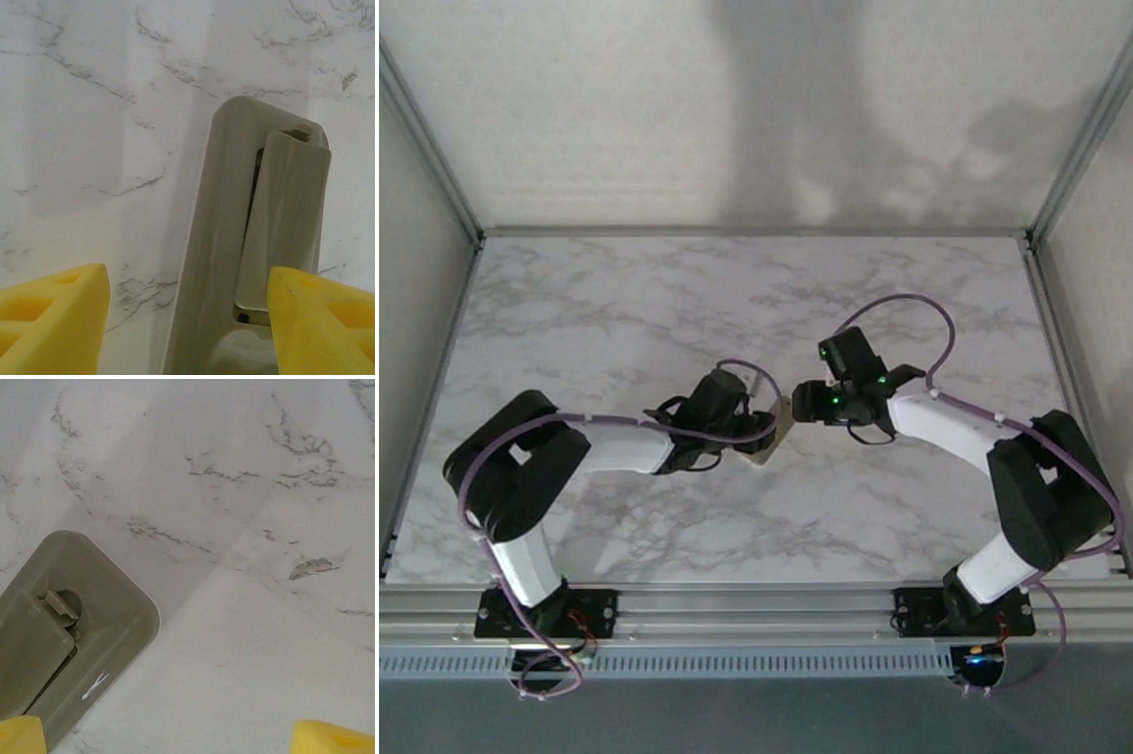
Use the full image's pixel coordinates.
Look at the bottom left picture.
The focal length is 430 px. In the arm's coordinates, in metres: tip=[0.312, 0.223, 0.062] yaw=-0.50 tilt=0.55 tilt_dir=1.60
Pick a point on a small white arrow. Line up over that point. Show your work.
Small white arrow: pixel (96, 684)
Spot straight below the gripper: (213, 689)
Gap right in the picture ~ -0.032 m
Gap up in the picture ~ 0.003 m
Picture right, in the arm's axes = (cos(yaw), sin(yaw)) = (cos(-0.50), sin(-0.50)) = (0.878, -0.479)
Picture up, in the arm's axes = (-sin(yaw), cos(yaw)) = (0.479, 0.878)
Move = gap right * picture right + gap up * picture up = -0.032 * (0.878, -0.479) + 0.003 * (0.479, 0.878) = (-0.027, 0.018) m
Goal = tip + move = (0.312, 0.223) + (-0.027, 0.018) = (0.285, 0.241) m
Length of the move = sqrt((-0.027)**2 + 0.018**2) = 0.032 m
Lined up already (within 0.02 m)? 0.032 >= 0.02, so no
